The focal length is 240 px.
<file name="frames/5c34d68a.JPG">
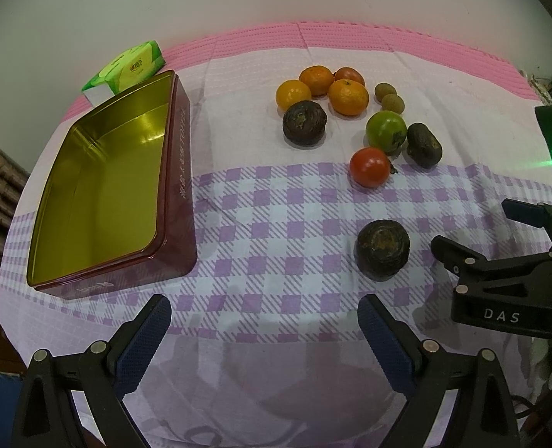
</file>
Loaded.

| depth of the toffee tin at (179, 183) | 16.7 cm. |
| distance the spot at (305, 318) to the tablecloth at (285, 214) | 7.5 cm. |
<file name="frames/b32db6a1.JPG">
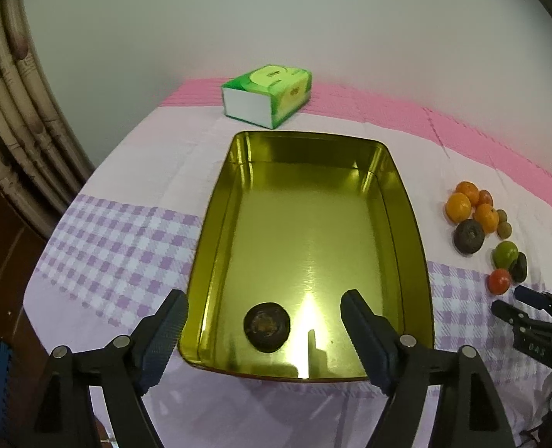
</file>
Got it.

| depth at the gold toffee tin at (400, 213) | 20.6 cm. |
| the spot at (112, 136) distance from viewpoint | 68.4 cm. |
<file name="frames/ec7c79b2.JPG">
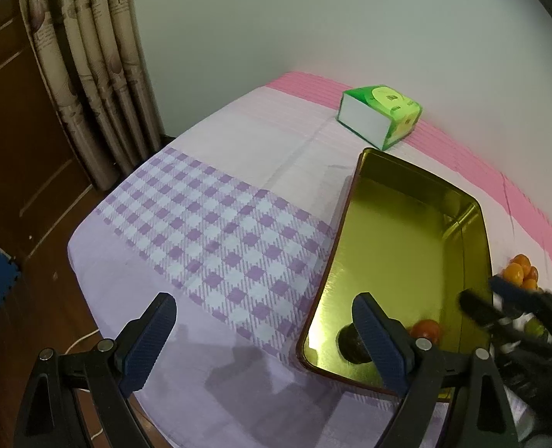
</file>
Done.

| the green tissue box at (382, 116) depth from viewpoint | 29.3 cm. |
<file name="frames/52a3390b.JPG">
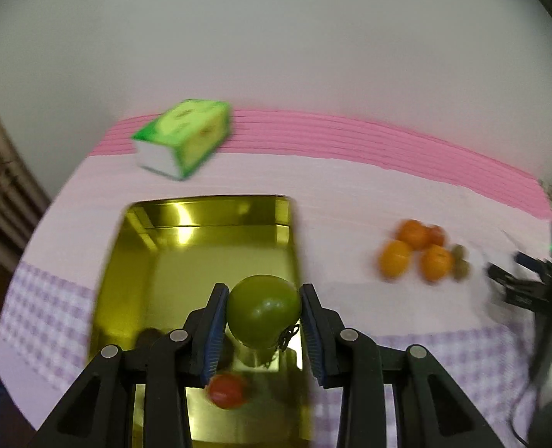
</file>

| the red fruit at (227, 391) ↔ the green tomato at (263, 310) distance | 9.8 cm. |
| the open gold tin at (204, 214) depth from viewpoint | 23.8 cm. |
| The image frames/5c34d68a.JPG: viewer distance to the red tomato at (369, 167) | 15.9 cm. |
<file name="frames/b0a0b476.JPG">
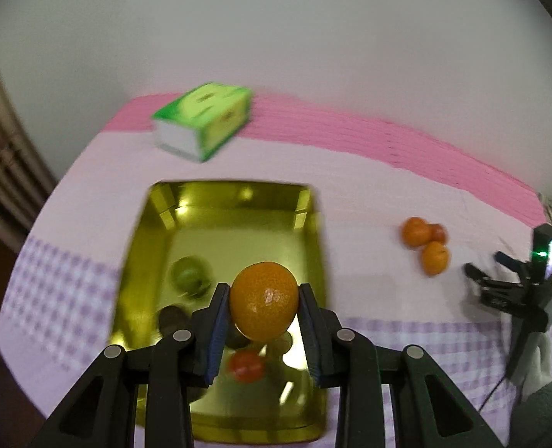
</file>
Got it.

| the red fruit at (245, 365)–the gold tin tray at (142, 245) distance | 14.8 cm. |
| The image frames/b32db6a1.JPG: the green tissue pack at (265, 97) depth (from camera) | 29.6 cm. |
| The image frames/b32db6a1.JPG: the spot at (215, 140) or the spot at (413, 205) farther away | The spot at (215, 140). |
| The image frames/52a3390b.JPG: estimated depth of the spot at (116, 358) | 5.7 cm. |
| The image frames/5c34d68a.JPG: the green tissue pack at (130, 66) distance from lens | 26.8 cm. |
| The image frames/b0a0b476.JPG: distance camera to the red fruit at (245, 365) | 16.3 cm. |
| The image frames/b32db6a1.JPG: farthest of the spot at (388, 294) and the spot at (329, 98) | The spot at (329, 98). |
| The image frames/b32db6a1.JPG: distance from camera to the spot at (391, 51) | 34.4 cm. |
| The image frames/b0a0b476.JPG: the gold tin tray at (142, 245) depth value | 20.8 cm. |
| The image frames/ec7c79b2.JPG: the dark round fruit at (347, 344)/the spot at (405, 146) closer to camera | The dark round fruit at (347, 344). |
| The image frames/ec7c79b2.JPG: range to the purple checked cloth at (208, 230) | 22.9 cm. |
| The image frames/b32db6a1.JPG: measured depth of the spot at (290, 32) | 36.6 cm. |
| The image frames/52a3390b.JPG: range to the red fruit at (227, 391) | 14.3 cm. |
